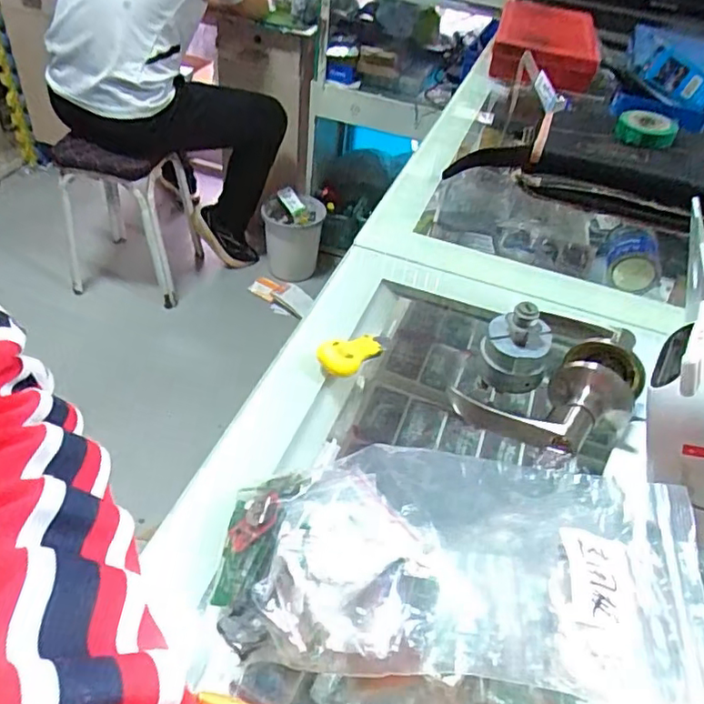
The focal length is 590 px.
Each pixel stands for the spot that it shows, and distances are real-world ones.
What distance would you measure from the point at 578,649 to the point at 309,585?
5.58 inches

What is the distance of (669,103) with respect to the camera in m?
0.949

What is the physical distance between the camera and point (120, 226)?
6.292ft

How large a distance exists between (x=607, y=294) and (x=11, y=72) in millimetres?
2175

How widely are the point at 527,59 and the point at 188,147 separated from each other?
1013 mm

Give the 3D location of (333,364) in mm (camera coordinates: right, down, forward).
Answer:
(-15, 10, 489)

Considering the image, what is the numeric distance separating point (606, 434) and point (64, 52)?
1.563m

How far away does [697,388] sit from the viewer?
1.140 ft

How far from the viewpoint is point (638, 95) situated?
941mm

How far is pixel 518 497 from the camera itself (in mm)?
364

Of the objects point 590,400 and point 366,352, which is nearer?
point 590,400

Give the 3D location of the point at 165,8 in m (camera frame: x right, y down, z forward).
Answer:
(-0.499, -0.916, 1.573)

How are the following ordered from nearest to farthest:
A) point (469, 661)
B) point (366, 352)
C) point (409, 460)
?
point (469, 661) < point (409, 460) < point (366, 352)

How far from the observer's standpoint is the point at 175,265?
204.8 cm

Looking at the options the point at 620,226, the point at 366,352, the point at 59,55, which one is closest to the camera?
the point at 366,352

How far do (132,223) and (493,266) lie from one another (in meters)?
1.539

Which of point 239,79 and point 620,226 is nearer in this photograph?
point 620,226

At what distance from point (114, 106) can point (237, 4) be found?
1.419 feet

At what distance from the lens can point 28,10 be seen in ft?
6.099

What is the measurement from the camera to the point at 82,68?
4.771 ft

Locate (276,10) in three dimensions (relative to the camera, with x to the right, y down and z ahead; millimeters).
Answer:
(-234, -1053, 1818)

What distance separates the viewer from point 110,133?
5.350 ft

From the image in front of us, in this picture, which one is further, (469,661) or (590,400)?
(590,400)
